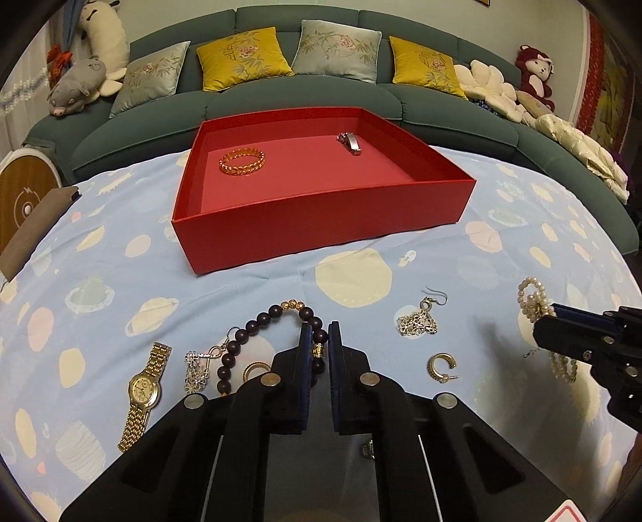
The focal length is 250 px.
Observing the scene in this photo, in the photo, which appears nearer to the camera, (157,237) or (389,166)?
(157,237)

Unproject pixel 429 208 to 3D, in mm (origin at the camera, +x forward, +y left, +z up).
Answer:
(191, -90, 52)

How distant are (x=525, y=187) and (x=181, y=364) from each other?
0.523m

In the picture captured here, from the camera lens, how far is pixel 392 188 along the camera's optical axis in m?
0.162

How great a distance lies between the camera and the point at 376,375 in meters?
0.079

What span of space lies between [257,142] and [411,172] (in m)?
0.214

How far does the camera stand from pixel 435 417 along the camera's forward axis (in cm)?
6.1

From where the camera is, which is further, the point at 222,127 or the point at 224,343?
the point at 222,127

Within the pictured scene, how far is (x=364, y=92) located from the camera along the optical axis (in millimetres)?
742

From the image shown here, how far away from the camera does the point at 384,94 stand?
0.754m

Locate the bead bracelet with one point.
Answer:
[276, 317]

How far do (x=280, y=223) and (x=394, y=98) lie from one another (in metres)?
0.905

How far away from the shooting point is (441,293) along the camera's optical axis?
163mm

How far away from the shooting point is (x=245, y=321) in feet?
0.470

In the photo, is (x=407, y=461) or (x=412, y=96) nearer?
(x=407, y=461)

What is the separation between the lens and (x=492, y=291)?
0.166m

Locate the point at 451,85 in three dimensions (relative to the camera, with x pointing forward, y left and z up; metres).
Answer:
(0.897, -0.668, 0.956)

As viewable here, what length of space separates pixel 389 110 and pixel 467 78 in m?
0.842
